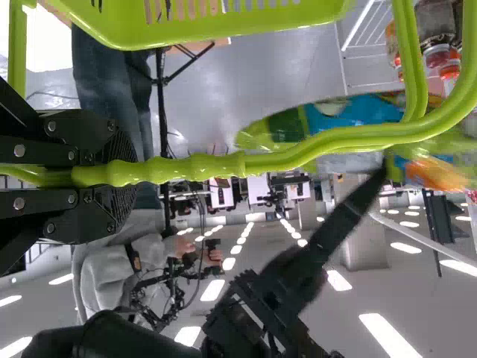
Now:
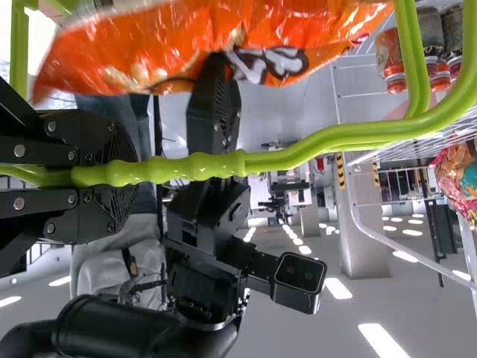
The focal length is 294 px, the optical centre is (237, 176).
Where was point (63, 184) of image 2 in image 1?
on the gripper
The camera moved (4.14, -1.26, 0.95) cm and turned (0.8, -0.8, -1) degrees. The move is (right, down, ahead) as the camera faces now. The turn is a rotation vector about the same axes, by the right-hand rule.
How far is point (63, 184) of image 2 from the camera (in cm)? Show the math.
In image 1: it moves with the camera, so can't triangulate
Depth by eye ≈ 13.9 cm
